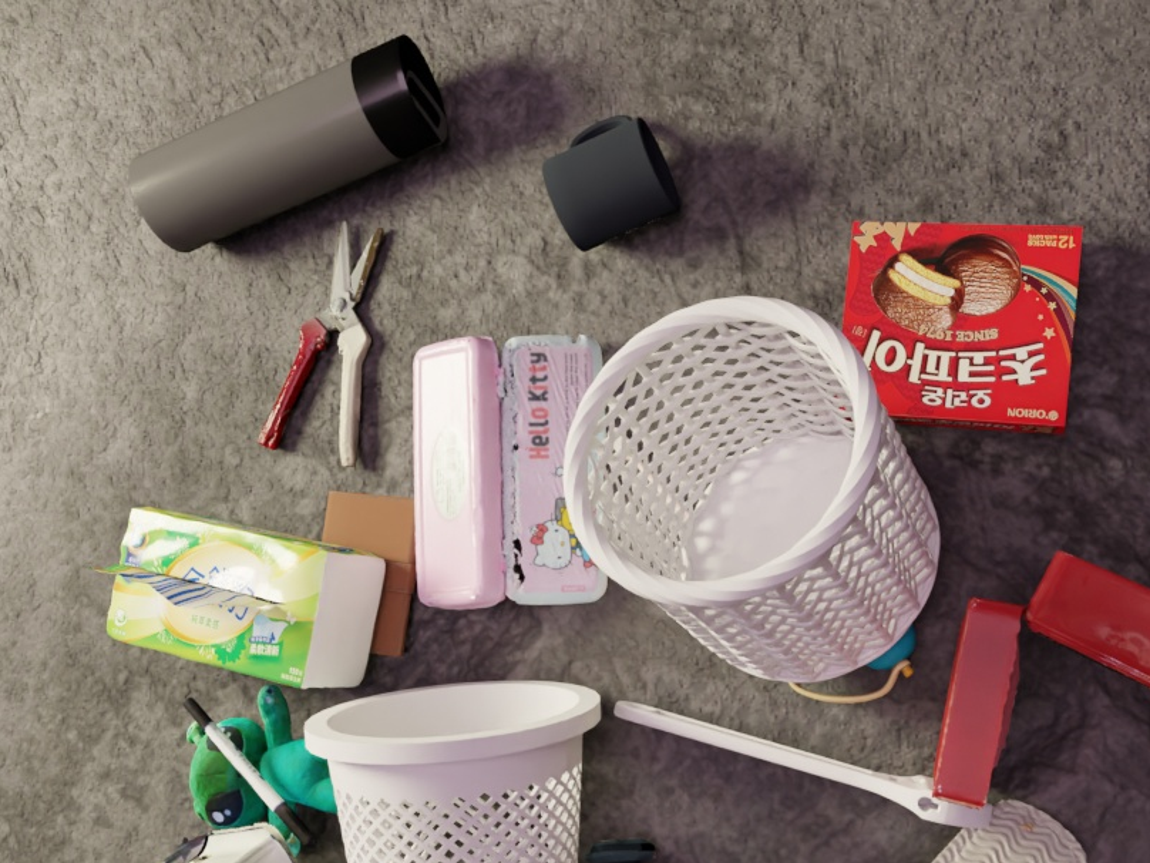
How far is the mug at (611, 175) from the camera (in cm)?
95.9
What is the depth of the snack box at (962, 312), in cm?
89.0
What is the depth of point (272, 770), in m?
0.950
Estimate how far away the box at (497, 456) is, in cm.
95.8
